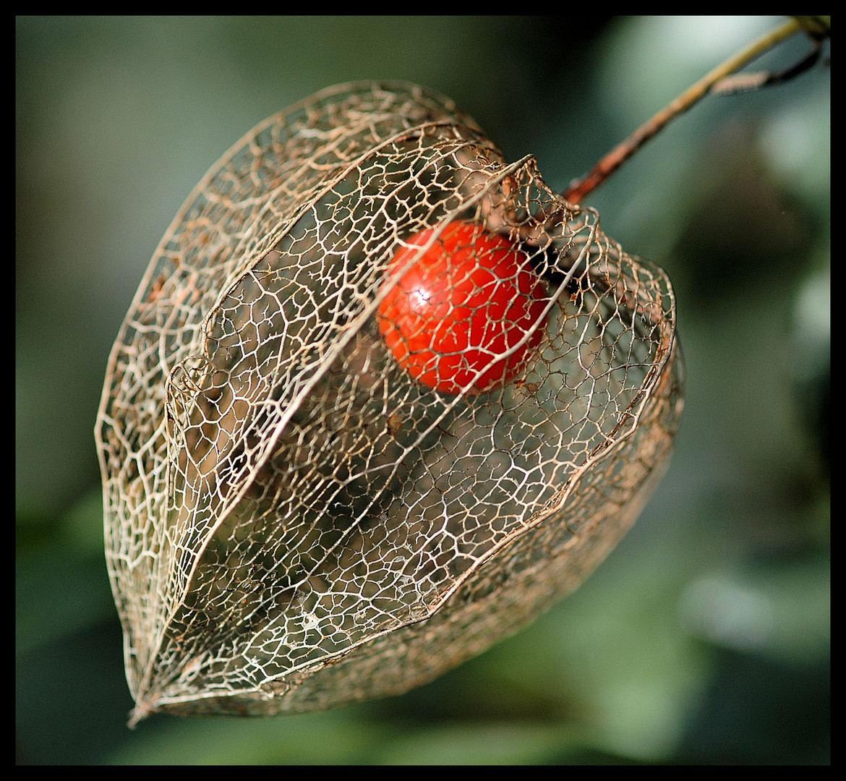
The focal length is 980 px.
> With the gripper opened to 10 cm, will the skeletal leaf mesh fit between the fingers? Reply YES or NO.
YES.
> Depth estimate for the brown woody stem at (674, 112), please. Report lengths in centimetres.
8.8 cm.
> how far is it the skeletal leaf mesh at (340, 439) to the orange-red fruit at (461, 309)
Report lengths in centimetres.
1.3 cm.
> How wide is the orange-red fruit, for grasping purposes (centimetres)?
1.2 cm.
